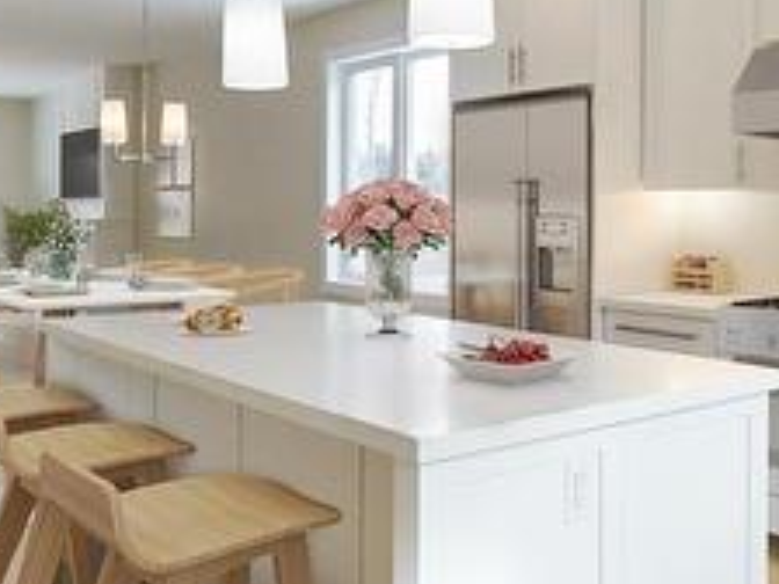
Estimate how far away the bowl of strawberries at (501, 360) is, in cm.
197.9
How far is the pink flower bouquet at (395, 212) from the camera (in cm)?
263.5
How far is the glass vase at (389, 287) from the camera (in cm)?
269.9
